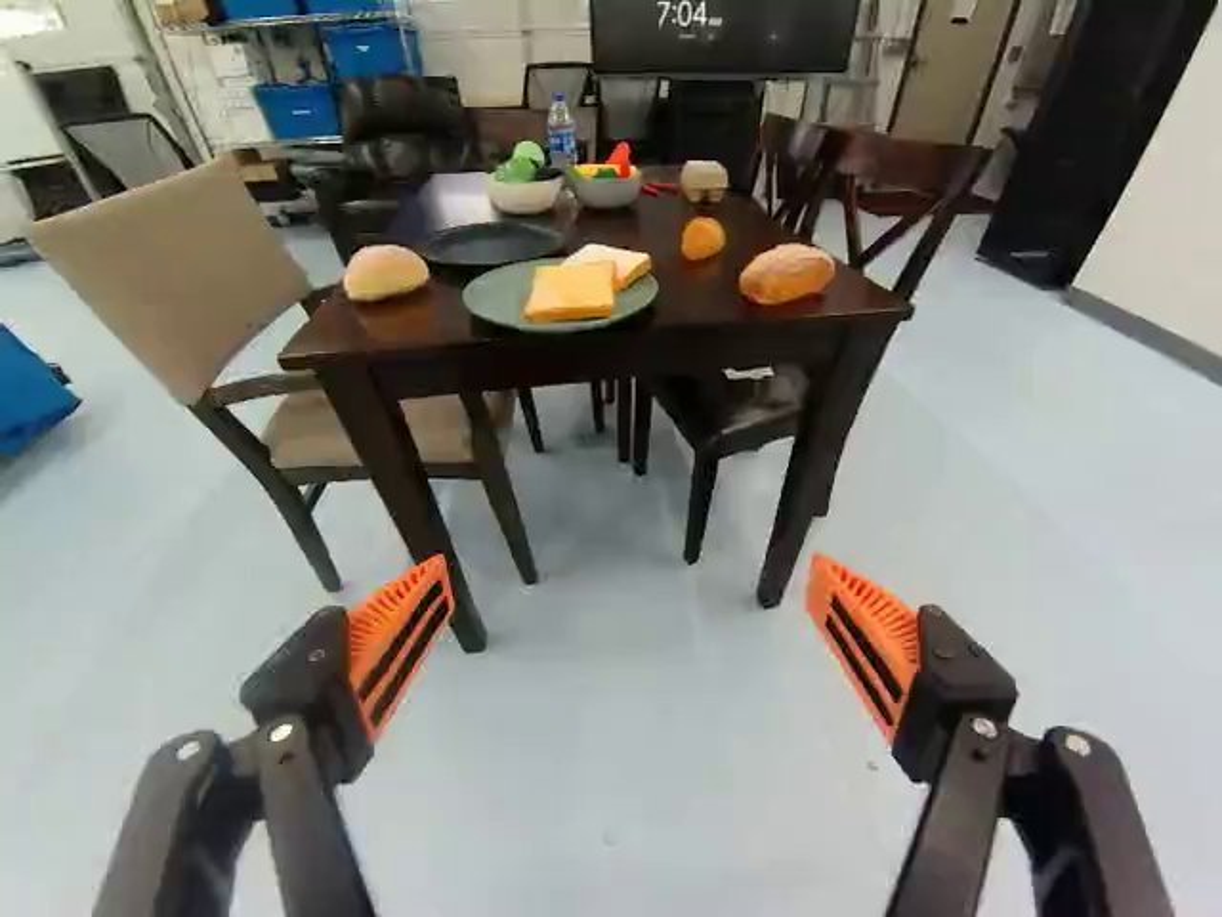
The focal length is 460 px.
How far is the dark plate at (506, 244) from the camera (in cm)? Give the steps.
Physical span ≈ 24.2 cm
Opposite edges: (422, 244), (564, 244)
Apparent span = 564 - 422 = 142 px
Distance from the camera = focal length × physical span / apparent span = 460 × 24.2 / 142 = 78.4 cm
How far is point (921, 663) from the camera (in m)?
0.118
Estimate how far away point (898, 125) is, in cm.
417.8
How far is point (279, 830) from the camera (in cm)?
8.6
